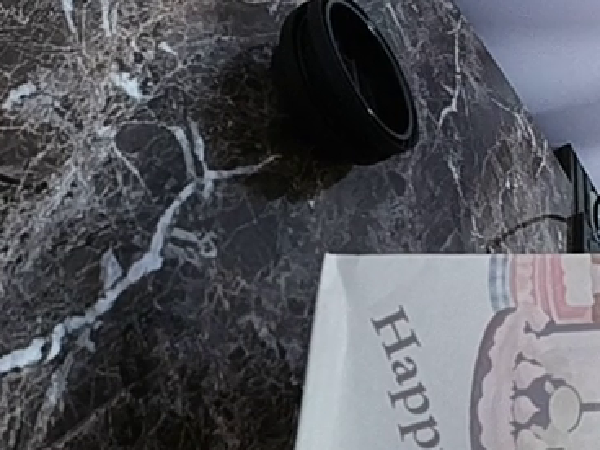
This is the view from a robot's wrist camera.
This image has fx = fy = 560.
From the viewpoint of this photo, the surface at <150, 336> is 0.18 m away.
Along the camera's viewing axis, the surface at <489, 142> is 0.44 m out.
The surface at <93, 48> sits 0.20 m from the camera.
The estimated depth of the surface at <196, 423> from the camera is 0.18 m.
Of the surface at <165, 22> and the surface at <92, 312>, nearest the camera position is the surface at <92, 312>.
